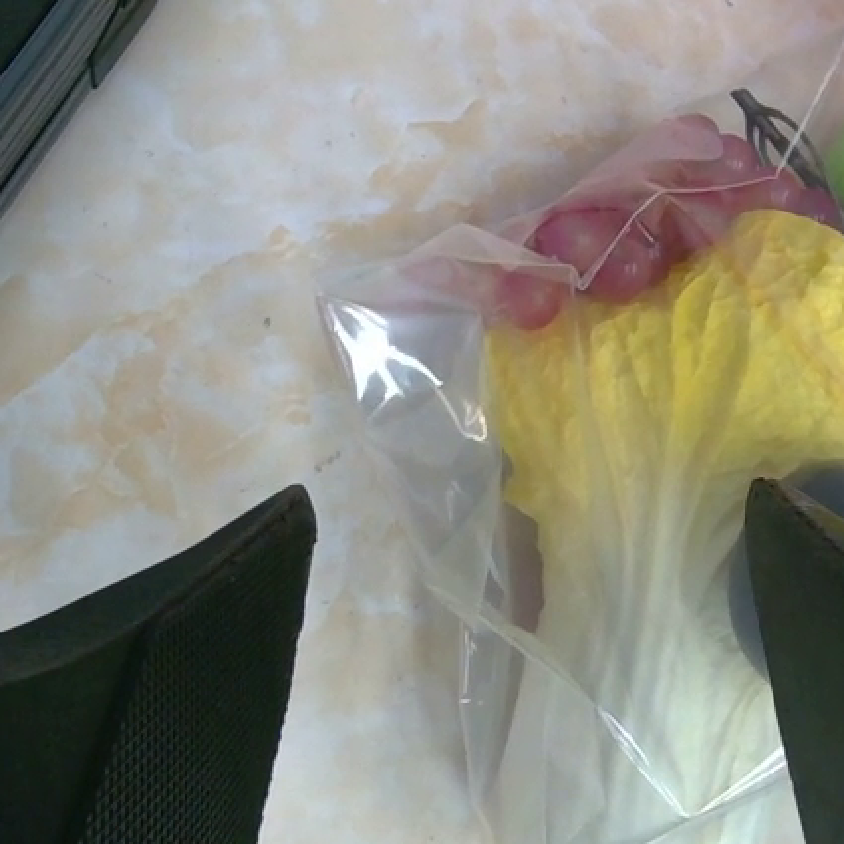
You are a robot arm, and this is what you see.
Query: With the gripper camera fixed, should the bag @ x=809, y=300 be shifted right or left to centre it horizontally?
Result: Left.
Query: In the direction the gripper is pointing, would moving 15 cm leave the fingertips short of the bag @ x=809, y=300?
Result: No.
